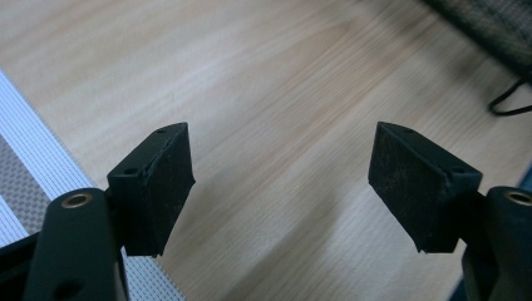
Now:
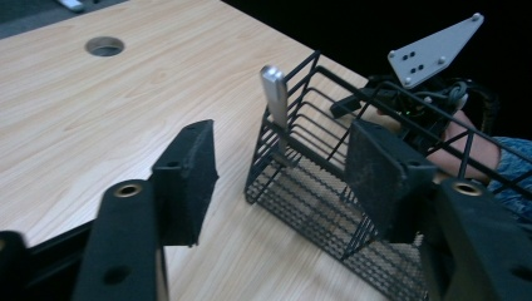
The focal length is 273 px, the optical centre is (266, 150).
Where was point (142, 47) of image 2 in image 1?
out of view
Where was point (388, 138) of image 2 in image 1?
on the gripper
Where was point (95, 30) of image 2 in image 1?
out of view
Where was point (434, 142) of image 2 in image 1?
out of view
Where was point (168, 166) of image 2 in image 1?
on the gripper
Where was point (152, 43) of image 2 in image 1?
out of view
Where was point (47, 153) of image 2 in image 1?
out of view
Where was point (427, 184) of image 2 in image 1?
on the gripper
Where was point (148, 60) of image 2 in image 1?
out of view
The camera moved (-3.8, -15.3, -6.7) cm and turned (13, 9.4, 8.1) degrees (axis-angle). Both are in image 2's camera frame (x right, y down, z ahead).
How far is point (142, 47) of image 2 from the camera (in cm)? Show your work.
In image 1: out of view, so can't triangulate
Depth by eye ≈ 39.7 cm
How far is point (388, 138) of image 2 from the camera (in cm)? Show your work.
In image 1: it moves with the camera, so can't triangulate
Depth by eye ≈ 9.3 cm
